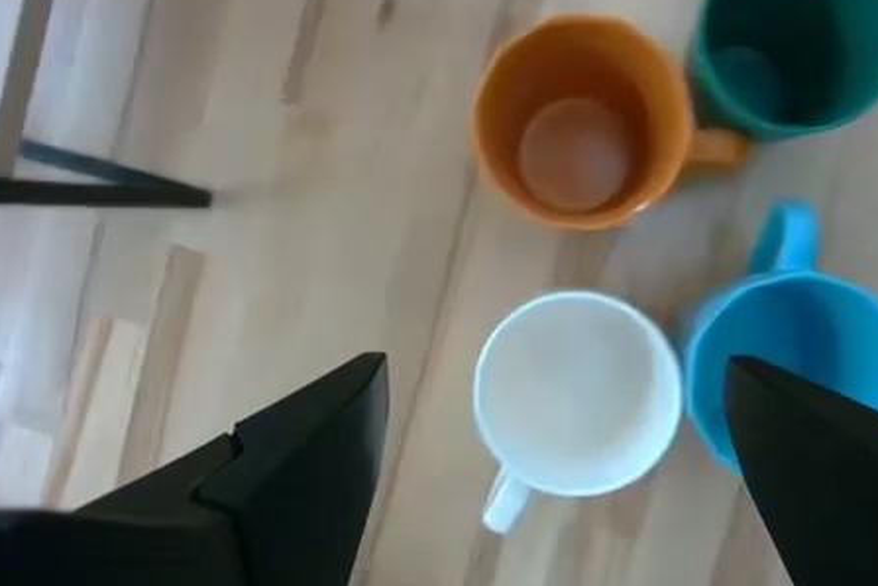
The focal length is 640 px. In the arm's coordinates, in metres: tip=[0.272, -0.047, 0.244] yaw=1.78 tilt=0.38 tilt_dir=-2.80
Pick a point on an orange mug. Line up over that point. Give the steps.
Orange mug: pixel (578, 122)
Going straight down, the gripper lands at: (547, 326)
Error right in the picture ≈ 0.018 m
Error up in the picture ≈ 0.105 m
Picture right, in the arm's axes = (cos(yaw), sin(yaw)) = (cos(1.78), sin(1.78)) = (-0.208, 0.978)
Picture up, in the arm's axes = (-sin(yaw), cos(yaw)) = (-0.978, -0.208)
Move = error right × picture right + error up × picture up = 0.018 × (-0.208, 0.978) + 0.105 × (-0.978, -0.208) = (-0.106, -0.004) m
New position = tip + move = (0.272, -0.047) + (-0.106, -0.004) = (0.166, -0.051) m
Length of the move = √((-0.106)² + (-0.004)²) = 0.106 m
Lined up to begin with (within 0.02 m)? 0.106 ≥ 0.02, so no
